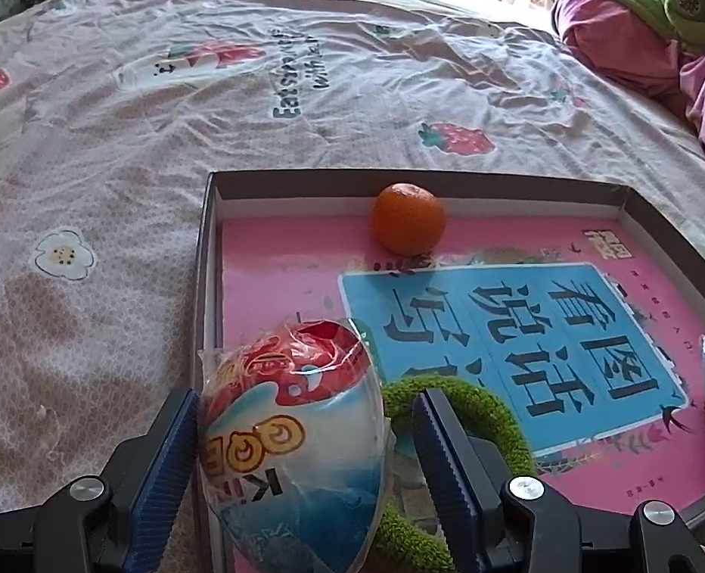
At what distance from the camera does pixel (24, 459) appear? Answer in a sentence.
Answer:
The camera is 133 millimeters from pixel (24, 459).
Where along the depth axis is pixel (125, 90), counting from the camera? Answer in a sentence.
Answer:
It's 342 millimeters away.
Now find how far pixel (68, 329) is from pixel (327, 157). Answer in a sentence.
Answer:
I get 213 millimeters.
What's the range from the camera to pixel (113, 515)? Tell me briefly.
Answer:
Close to 66 millimeters.
From this vantage point, how far off is pixel (386, 286)? Answer in a sentence.
Answer:
That's 231 millimeters.
the depth at pixel (327, 157)? Tell me briefly.
Answer:
Looks like 323 millimeters.
How much distance separates the camera from pixel (68, 329)? Tell me briefly.
Answer:
173 millimeters from the camera.
